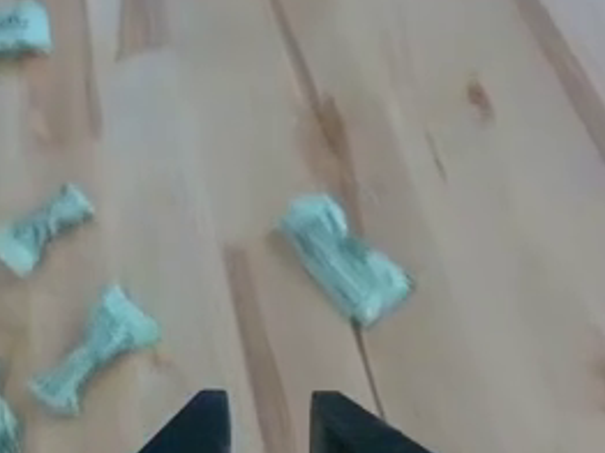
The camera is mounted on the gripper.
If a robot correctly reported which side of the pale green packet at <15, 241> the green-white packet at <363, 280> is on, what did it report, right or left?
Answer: Right.
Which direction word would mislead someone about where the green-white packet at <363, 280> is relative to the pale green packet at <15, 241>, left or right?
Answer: Left.
